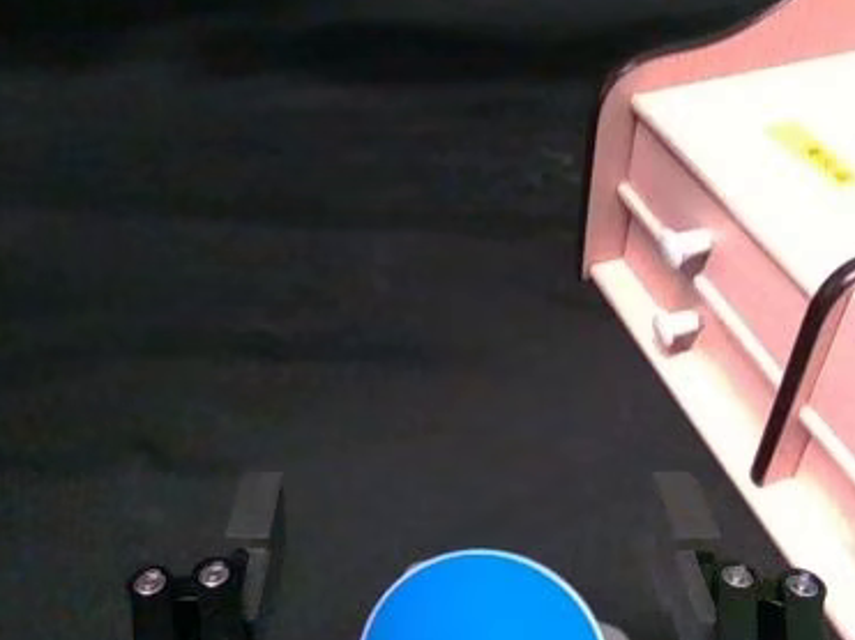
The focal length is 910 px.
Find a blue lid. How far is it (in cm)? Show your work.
Location: (468, 618)
Edges: (367, 623), (598, 623)
Apparent span = 598 - 367 = 231 px
Real span: about 5.1 cm
Depth = focal length * real span / apparent span = 910 * 5.1 / 231 = 20.1 cm
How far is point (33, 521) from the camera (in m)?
0.281
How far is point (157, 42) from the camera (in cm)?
51.4
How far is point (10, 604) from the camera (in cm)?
26.0
